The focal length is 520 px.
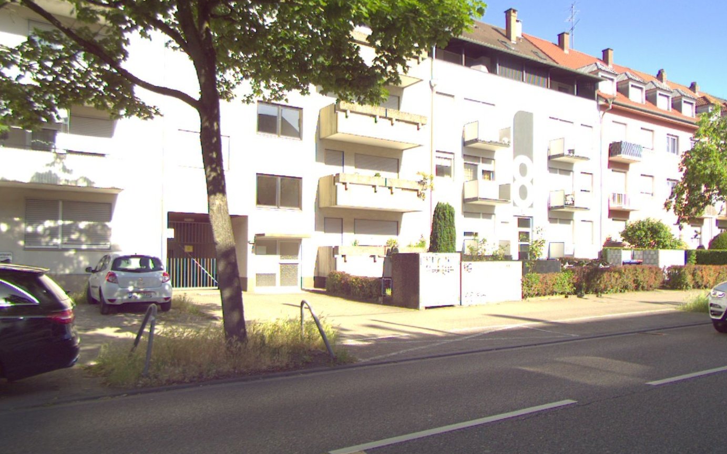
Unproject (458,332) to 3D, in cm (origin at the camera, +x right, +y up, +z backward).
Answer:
(183, -197, -1013)

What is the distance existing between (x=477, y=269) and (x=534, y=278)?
2.61 metres

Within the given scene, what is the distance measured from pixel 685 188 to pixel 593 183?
1509 centimetres

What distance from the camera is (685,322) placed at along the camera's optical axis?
12292 mm

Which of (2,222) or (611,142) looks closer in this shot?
(2,222)

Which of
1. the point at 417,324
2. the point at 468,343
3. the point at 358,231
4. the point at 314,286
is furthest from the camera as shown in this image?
the point at 358,231

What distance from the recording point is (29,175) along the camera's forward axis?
1442 centimetres

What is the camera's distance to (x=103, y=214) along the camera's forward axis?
55.1ft

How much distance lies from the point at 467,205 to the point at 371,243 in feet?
24.6

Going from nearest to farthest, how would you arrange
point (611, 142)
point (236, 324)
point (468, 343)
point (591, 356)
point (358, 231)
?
point (236, 324) → point (591, 356) → point (468, 343) → point (358, 231) → point (611, 142)

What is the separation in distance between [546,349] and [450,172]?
18146 mm

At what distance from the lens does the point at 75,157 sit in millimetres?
15148

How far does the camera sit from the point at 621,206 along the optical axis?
34.1 m

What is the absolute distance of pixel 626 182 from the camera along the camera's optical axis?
3445cm

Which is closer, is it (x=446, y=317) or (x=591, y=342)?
(x=591, y=342)

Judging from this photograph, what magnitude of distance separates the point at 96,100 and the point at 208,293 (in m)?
9.12

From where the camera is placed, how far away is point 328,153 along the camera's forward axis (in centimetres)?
2200

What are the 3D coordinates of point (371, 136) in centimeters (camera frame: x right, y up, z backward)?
(32, 371, -2242)

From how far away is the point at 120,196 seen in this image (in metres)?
17.0

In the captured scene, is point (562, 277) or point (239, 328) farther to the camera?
point (562, 277)

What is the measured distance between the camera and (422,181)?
22.3 m

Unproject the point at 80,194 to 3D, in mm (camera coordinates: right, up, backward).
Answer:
(-9226, 1024, -16394)

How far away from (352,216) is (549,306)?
9988 millimetres
